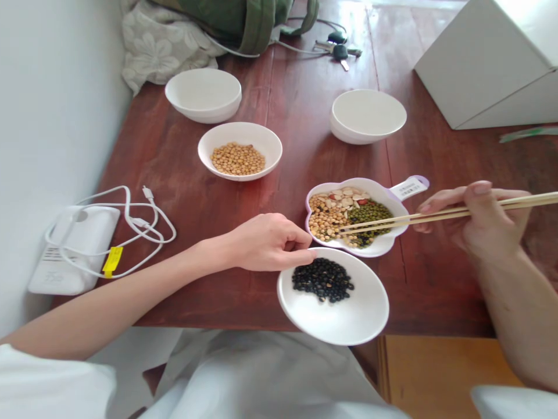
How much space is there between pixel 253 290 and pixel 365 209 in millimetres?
224

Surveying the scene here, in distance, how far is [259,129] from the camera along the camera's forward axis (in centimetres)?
27.2

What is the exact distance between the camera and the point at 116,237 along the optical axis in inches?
10.40

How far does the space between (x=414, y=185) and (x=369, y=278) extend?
186 mm

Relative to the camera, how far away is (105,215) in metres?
0.25

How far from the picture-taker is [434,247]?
298 millimetres

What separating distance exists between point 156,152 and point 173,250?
219mm

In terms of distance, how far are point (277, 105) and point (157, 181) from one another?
0.959 feet

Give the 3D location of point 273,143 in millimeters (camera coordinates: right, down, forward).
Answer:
(-9, -133, 277)

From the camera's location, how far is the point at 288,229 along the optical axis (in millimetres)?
214

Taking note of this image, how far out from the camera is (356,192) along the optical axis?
0.29 metres

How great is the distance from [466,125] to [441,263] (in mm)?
333

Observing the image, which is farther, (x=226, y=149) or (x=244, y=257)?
(x=226, y=149)

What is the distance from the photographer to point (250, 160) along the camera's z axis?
0.985 feet

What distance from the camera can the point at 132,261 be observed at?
258 millimetres

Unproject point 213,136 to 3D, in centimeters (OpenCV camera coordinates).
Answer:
(-9.7, -14.4, 26.6)

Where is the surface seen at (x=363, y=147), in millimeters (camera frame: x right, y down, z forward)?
(153, -149, 338)

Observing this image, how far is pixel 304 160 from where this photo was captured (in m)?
0.32

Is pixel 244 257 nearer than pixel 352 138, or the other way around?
pixel 244 257

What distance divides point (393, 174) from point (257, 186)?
0.24m
